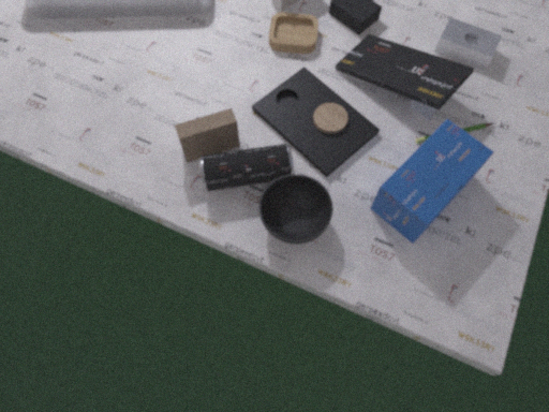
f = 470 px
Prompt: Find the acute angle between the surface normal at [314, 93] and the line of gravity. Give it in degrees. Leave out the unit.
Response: 0

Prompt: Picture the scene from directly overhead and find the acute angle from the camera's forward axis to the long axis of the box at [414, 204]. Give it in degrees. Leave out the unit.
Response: 44

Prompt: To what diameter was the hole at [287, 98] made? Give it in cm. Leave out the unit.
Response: 4

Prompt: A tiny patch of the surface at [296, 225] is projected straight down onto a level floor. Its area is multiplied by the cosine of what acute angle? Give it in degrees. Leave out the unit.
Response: 0

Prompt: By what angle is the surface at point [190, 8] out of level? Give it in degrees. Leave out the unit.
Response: 90

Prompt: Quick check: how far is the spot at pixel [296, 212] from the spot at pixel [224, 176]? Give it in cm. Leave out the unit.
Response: 12

